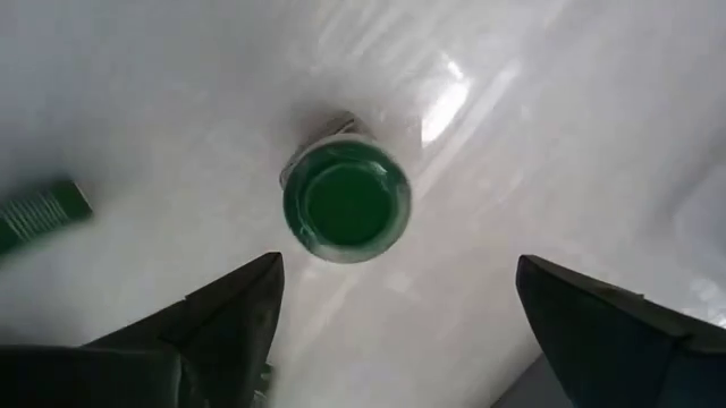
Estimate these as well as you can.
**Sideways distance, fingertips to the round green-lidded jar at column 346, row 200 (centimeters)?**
Left 1.9 cm

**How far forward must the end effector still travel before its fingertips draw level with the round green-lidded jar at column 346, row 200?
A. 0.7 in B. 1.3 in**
B

